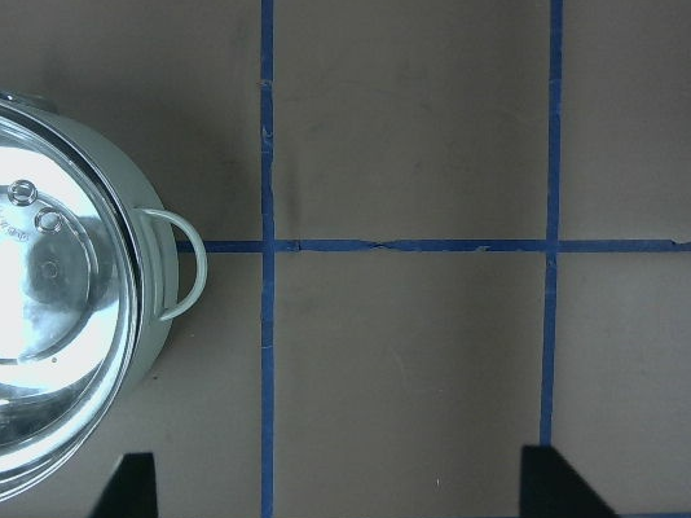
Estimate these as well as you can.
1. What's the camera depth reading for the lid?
44.5 cm
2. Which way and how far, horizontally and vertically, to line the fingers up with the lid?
Left: 22.4 cm; up: 0.9 cm
